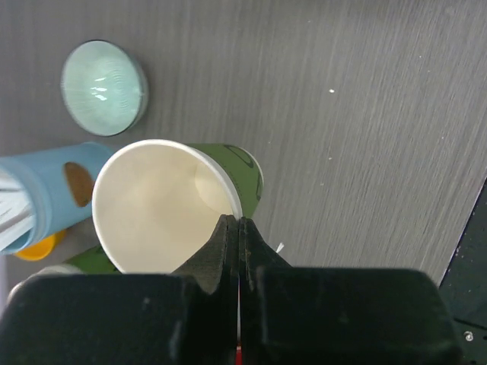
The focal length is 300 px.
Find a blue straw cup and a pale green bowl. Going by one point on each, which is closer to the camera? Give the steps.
Blue straw cup: at (41, 171), depth ≈ 32.6 cm
Pale green bowl: at (103, 84), depth ≈ 39.0 cm
Depths: 32.6 < 39.0
Answer: blue straw cup
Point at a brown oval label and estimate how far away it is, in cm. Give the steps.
Position in the image: (80, 182)
Edge pixels: (72, 162), (88, 202)
Span in the image = √((88 − 72)² + (202 − 162)²) = 43 px
Actual span ≈ 5.3 cm
Depth = focal length × actual span ÷ span in the image = 300 × 5.3 ÷ 43 = 37.0 cm
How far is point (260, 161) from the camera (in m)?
0.391
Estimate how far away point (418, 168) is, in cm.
34.9
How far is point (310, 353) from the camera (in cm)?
2.9
